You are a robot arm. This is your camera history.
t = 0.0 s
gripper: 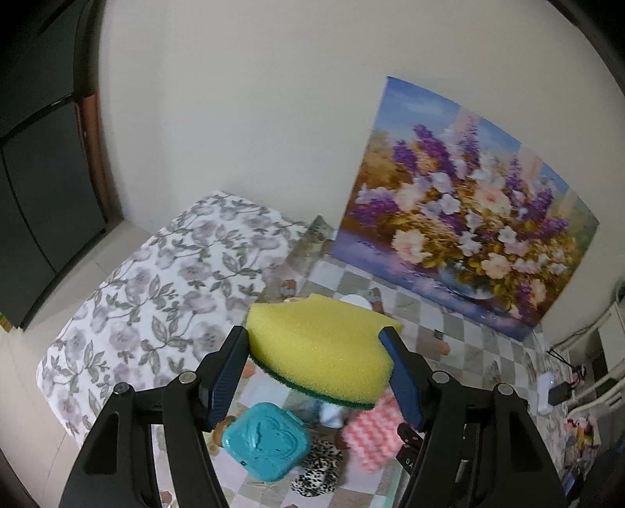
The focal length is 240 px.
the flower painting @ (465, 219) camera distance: 38 cm.
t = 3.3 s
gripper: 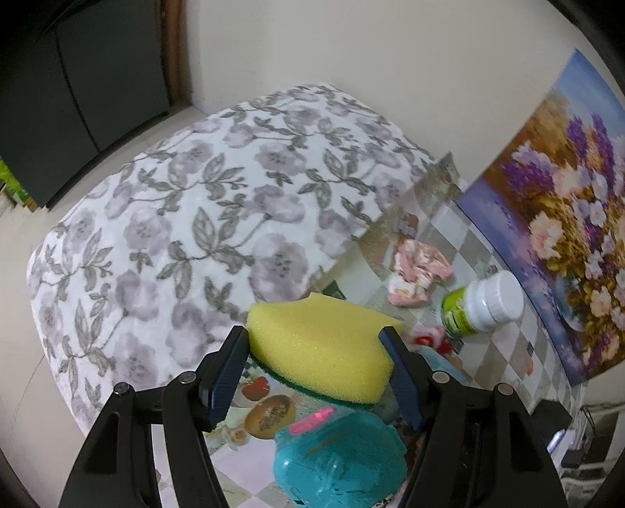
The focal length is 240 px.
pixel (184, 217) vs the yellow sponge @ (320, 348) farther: Pixel (184, 217).
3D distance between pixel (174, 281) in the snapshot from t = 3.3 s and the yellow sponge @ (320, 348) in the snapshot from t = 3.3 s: 19 cm.
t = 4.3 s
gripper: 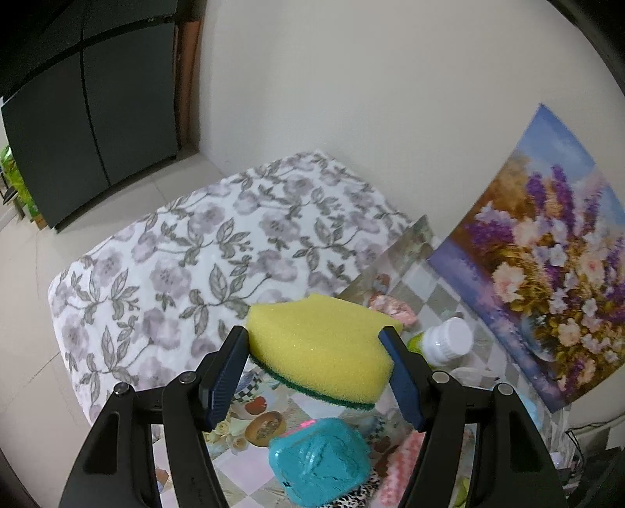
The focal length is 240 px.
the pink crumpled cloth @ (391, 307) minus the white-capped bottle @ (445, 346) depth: 10 cm.
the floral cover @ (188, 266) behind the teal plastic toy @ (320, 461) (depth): 17 cm.
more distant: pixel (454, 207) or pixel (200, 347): Pixel (454, 207).
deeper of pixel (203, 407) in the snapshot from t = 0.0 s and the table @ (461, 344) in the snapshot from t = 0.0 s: The table @ (461, 344) in the snapshot from t = 0.0 s.
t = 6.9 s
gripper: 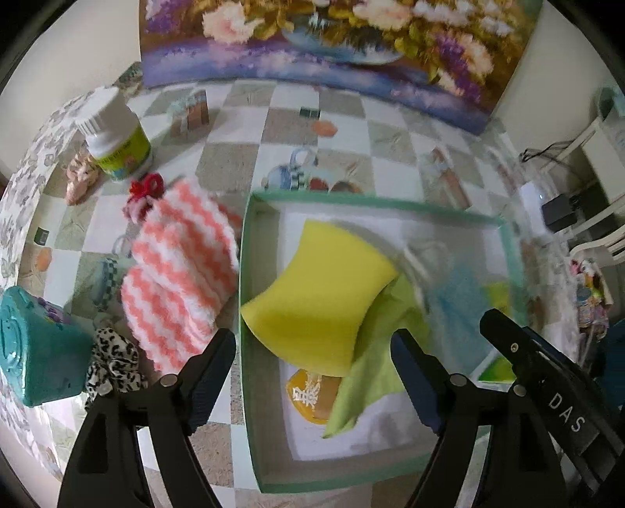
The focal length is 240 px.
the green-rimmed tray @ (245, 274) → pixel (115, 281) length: 13 cm.
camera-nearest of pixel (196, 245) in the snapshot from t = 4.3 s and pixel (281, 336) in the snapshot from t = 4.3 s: Pixel (281, 336) in the snapshot from t = 4.3 s.
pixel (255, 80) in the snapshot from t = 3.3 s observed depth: 56 cm.
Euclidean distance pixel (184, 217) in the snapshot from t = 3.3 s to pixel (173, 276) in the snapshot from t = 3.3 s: 7 cm.
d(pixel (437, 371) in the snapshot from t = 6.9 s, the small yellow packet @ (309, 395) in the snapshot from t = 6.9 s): 10 cm.
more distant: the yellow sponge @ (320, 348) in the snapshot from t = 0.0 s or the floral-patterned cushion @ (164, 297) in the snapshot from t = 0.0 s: The floral-patterned cushion.
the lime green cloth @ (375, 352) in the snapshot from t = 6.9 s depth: 16 cm.
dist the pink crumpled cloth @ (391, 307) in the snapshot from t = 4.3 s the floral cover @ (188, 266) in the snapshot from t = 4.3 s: 31 cm.
